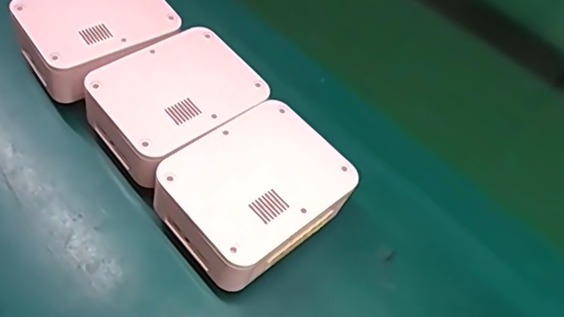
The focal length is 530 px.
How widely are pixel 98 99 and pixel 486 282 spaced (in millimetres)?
326

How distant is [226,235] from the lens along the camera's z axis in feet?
1.14

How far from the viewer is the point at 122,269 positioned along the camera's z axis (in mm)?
384

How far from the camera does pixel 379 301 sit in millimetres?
402

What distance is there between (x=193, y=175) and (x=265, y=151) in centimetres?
5.8

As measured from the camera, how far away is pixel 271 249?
0.35 meters

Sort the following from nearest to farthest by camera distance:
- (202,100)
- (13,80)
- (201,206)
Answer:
(201,206)
(202,100)
(13,80)

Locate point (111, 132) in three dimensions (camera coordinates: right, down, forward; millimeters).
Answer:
(-133, -20, 397)

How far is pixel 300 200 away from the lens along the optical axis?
1.235ft

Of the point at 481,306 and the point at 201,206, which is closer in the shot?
the point at 201,206

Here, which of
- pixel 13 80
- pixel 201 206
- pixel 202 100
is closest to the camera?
pixel 201 206

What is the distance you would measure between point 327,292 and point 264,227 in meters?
0.08

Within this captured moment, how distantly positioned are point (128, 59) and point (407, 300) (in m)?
0.28

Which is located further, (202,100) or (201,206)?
(202,100)

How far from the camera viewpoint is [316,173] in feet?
1.29

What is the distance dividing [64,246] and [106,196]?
0.05 m

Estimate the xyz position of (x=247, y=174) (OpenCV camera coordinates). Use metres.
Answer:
(-0.026, 0.011, 0.379)

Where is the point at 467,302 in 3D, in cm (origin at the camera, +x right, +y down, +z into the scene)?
(13.3, 10.5, 41.7)

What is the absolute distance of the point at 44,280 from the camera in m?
0.37

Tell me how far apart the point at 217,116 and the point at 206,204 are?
79mm

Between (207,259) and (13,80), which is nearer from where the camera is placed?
(207,259)

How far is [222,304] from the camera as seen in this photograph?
38.0 cm

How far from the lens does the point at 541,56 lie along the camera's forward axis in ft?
2.50
